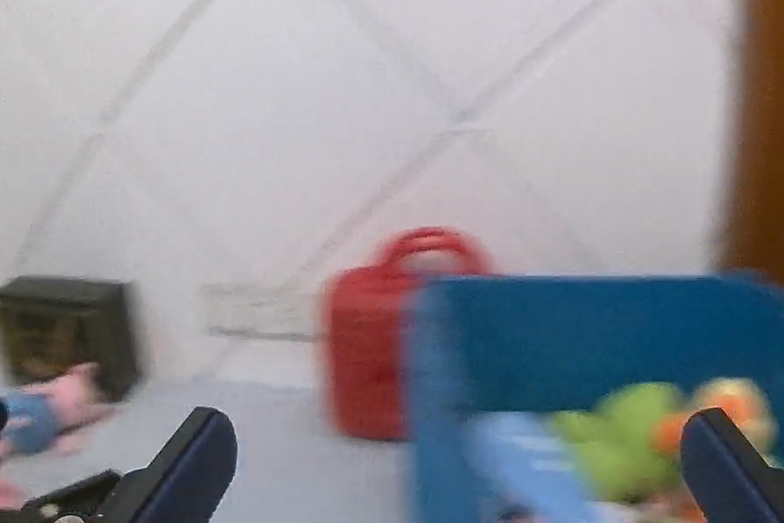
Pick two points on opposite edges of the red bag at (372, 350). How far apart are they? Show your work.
Physical size ≈ 30.9 cm
Edge pixels: (335, 423), (437, 227)
Size in pixels = √((437 - 335)² + (423 - 227)²) = 221 px
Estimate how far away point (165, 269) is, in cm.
78.8
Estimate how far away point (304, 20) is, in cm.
70.2
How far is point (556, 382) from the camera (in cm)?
60.4
